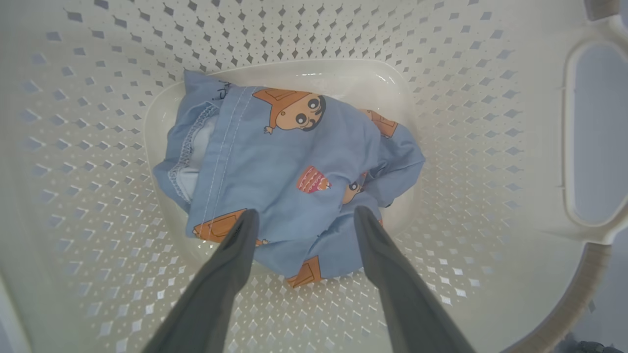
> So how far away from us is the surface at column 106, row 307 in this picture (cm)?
12.6 cm.
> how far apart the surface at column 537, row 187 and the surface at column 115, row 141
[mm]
264 mm.
